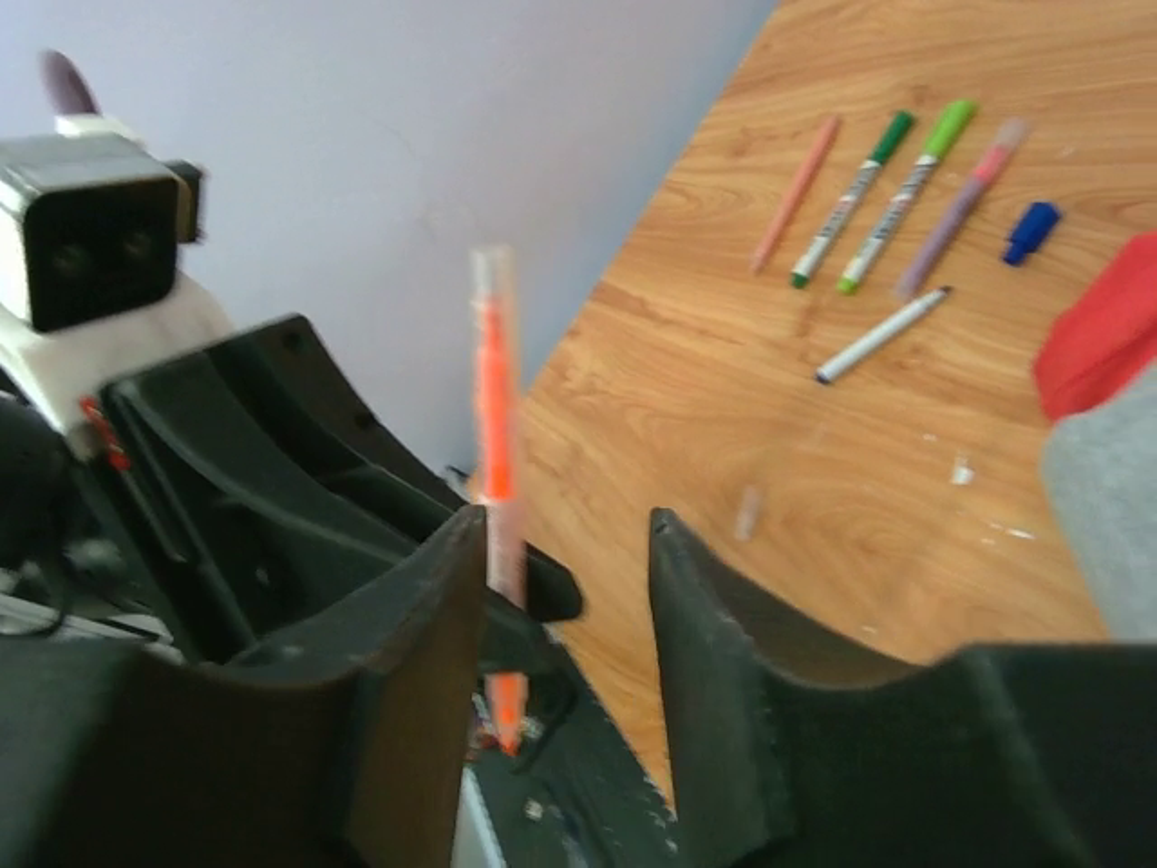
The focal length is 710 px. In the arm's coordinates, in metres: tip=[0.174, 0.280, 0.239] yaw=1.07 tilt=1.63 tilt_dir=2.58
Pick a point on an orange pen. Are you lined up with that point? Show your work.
Orange pen: at (496, 396)
Where the gripper would land, going straight down: (1009, 786)
Error right in the image ≈ 0.006 m (measured in the arm's xy plane; from this camera angle, the point appears left of the landing spot)
Error up in the image ≈ 0.019 m
Image right, in the arm's axes = (cos(yaw), sin(yaw)) = (cos(1.07), sin(1.07)) = (0.480, 0.877)
Image up, in the arm's axes = (-sin(yaw), cos(yaw)) = (-0.877, 0.480)
Move = error right × image right + error up × image up = 0.006 × (0.480, 0.877) + 0.019 × (-0.877, 0.480) = (-0.014, 0.014) m
Goal = tip + move = (0.174, 0.280) + (-0.014, 0.014) = (0.160, 0.294) m
Distance to move = √((-0.014)² + 0.014²) = 0.01980 m
Lined up (within 0.02 m)? 0.01980 < 0.02, so yes
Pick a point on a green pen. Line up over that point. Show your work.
Green pen: at (959, 113)
Where the gripper would land, going straight down: (1009, 786)
Error right in the image ≈ 0.137 m (measured in the arm's xy plane; from this camera angle, the point appears left of the landing spot)
Error up in the image ≈ 0.359 m
Image right, in the arm's axes = (cos(yaw), sin(yaw)) = (cos(1.07), sin(1.07)) = (0.480, 0.877)
Image up, in the arm's axes = (-sin(yaw), cos(yaw)) = (-0.877, 0.480)
Move = error right × image right + error up × image up = 0.137 × (0.480, 0.877) + 0.359 × (-0.877, 0.480) = (-0.249, 0.292) m
Goal = tip + move = (0.174, 0.280) + (-0.249, 0.292) = (-0.075, 0.572) m
Distance to move = √((-0.249)² + 0.292²) = 0.384 m
Lined up to begin with (within 0.02 m)? 0.384 ≥ 0.02, so no
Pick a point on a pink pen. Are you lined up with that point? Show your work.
Pink pen: at (1015, 131)
Where the gripper would land, going straight down: (1009, 786)
Error right in the image ≈ 0.150 m
Error up in the image ≈ 0.313 m
Image right, in the arm's axes = (cos(yaw), sin(yaw)) = (cos(1.07), sin(1.07)) = (0.480, 0.877)
Image up, in the arm's axes = (-sin(yaw), cos(yaw)) = (-0.877, 0.480)
Move = error right × image right + error up × image up = 0.150 × (0.480, 0.877) + 0.313 × (-0.877, 0.480) = (-0.203, 0.282) m
Goal = tip + move = (0.174, 0.280) + (-0.203, 0.282) = (-0.029, 0.562) m
Distance to move = √((-0.203)² + 0.282²) = 0.347 m
Lined up (within 0.02 m)? 0.347 ≥ 0.02, so no
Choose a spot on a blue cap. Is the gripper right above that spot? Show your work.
Blue cap: at (1042, 216)
Where the gripper would land, going straight down: (1009, 786)
Error right in the image ≈ 0.130 m
Error up in the image ≈ 0.236 m
Image right, in the arm's axes = (cos(yaw), sin(yaw)) = (cos(1.07), sin(1.07)) = (0.480, 0.877)
Image up, in the arm's axes = (-sin(yaw), cos(yaw)) = (-0.877, 0.480)
Move = error right × image right + error up × image up = 0.130 × (0.480, 0.877) + 0.236 × (-0.877, 0.480) = (-0.145, 0.227) m
Goal = tip + move = (0.174, 0.280) + (-0.145, 0.227) = (0.029, 0.507) m
Distance to move = √((-0.145)² + 0.227²) = 0.269 m
Lined up (within 0.02 m)? 0.269 ≥ 0.02, so no
